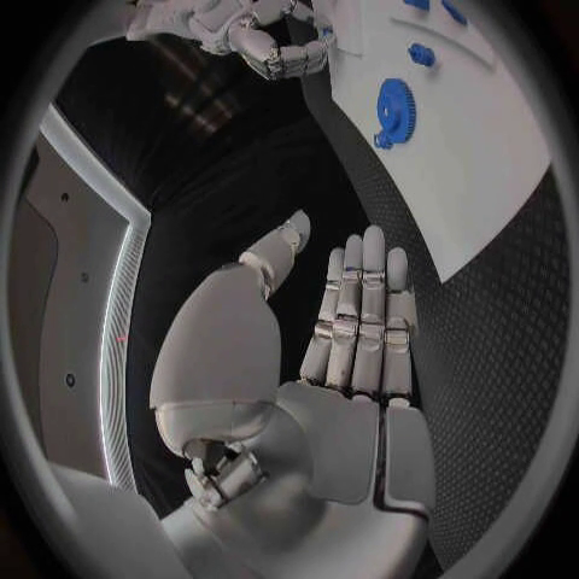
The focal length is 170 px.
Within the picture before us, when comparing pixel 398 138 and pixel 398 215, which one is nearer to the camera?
pixel 398 138

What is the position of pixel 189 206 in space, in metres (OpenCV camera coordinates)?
(-0.849, -0.562, 1.160)

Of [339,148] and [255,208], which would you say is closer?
[339,148]

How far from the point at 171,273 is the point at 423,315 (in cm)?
138.1

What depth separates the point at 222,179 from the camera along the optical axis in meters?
1.14

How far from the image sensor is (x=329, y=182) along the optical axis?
902mm

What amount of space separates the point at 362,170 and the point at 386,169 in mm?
81

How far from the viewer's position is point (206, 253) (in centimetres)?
98.2

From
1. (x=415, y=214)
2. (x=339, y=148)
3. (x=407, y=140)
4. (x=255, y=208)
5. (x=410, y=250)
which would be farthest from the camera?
(x=255, y=208)

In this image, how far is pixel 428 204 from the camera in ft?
0.45

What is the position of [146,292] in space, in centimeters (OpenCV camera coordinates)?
(-123.2, 0.9, 108.6)

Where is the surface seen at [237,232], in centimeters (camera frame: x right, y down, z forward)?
(-33.7, -28.9, 96.0)

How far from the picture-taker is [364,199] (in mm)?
300

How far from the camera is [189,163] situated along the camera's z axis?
45.23 inches

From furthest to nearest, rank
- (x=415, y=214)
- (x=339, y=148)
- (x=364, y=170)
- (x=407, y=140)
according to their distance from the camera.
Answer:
(x=339, y=148)
(x=364, y=170)
(x=415, y=214)
(x=407, y=140)

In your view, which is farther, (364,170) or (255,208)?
(255,208)

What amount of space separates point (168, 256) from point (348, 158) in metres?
1.36

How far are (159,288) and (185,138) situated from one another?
3.287 feet

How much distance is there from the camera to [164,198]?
1.28m

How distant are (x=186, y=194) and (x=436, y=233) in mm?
1683

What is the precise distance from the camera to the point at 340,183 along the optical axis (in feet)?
2.90

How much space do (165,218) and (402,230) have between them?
1.75 metres

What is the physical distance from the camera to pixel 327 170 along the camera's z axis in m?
0.93
